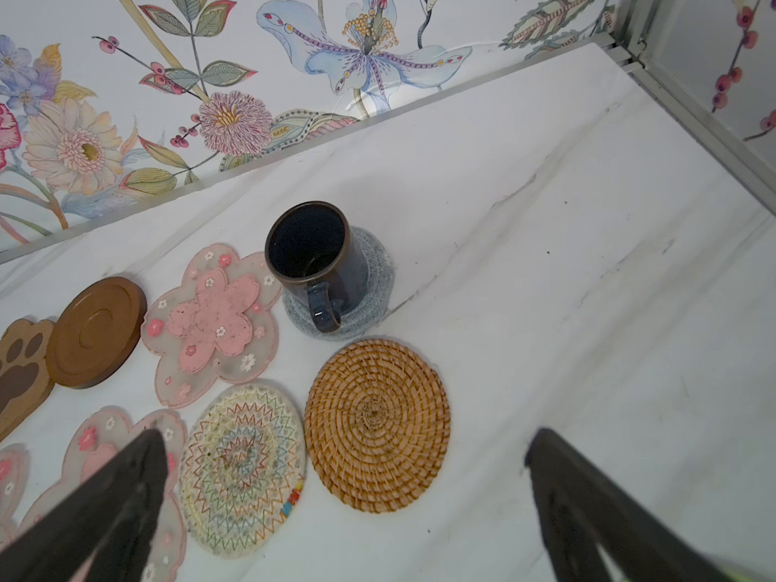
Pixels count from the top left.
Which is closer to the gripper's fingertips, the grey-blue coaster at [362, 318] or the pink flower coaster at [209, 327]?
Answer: the grey-blue coaster
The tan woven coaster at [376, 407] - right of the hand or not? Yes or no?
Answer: yes
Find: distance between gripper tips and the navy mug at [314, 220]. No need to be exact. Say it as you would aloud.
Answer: twenty centimetres
